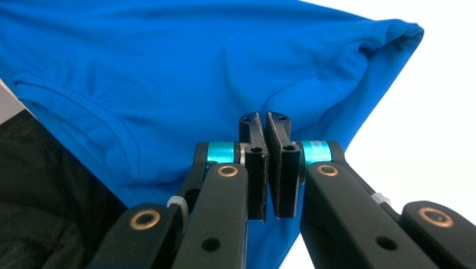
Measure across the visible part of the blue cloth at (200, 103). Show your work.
Physical span ≈ 26.6 cm
Edges: (24, 103), (376, 103)
Apparent span = 376 - 24 = 352 px
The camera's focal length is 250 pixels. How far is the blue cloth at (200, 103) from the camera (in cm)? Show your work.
Depth = focal length · physical span / apparent span = 250 · 26.6 / 352 = 18.9 cm
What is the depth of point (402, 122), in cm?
21.4
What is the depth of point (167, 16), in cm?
21.4
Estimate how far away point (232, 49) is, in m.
0.196
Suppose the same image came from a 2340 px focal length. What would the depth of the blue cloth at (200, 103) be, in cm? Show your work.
Depth = focal length · physical span / apparent span = 2340 · 26.6 / 352 = 176.8 cm
